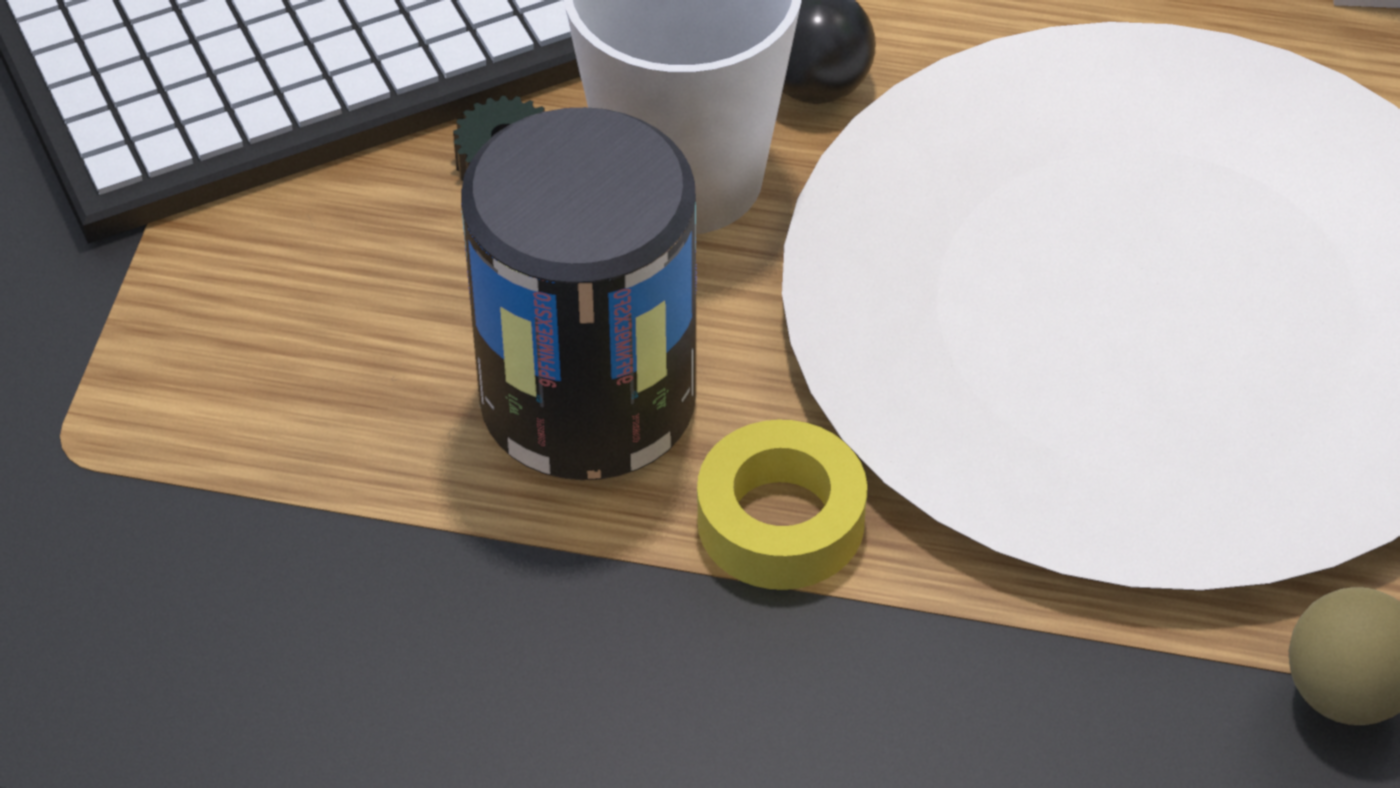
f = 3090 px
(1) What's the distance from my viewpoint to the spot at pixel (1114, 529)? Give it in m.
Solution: 1.007 m
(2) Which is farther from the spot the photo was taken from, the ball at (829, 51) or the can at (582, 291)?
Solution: the ball
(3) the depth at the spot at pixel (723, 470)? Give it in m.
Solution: 1.013 m
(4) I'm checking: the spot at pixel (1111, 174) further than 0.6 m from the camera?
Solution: yes
